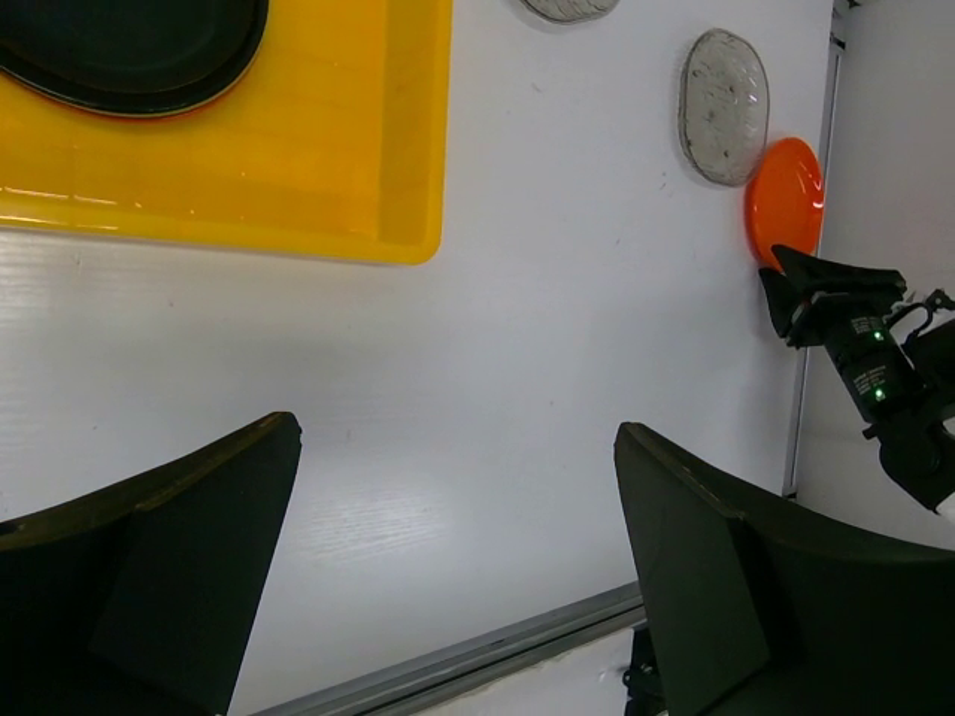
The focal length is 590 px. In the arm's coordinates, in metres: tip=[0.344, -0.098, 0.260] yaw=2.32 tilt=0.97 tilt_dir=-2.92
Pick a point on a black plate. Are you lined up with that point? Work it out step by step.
Black plate: at (135, 58)
Going straight down, the gripper lands at: (226, 359)
Offset right in the picture ≈ -0.046 m
Offset up in the picture ≈ 0.150 m
Picture right, in the arm's axes = (cos(yaw), sin(yaw)) = (cos(2.32), sin(2.32)) = (-0.681, 0.732)
Picture up, in the arm's axes = (-sin(yaw), cos(yaw)) = (-0.732, -0.681)
Move = offset right · picture right + offset up · picture up = -0.046 · (-0.681, 0.732) + 0.150 · (-0.732, -0.681) = (-0.078, -0.136) m
Target = tip + move = (0.344, -0.098) + (-0.078, -0.136) = (0.266, -0.234) m
Length of the move = √((-0.078)² + (-0.136)²) = 0.157 m
Lined up (within 0.02 m)? 0.157 ≥ 0.02, so no
